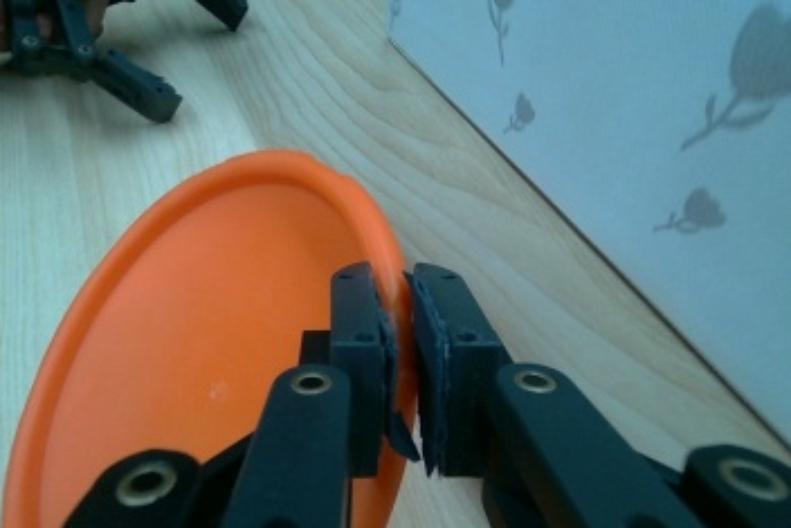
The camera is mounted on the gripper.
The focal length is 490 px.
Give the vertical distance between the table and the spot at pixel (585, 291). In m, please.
Approximately 0.000 m.
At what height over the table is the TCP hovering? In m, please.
Approximately 0.060 m.
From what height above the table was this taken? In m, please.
Approximately 0.155 m.
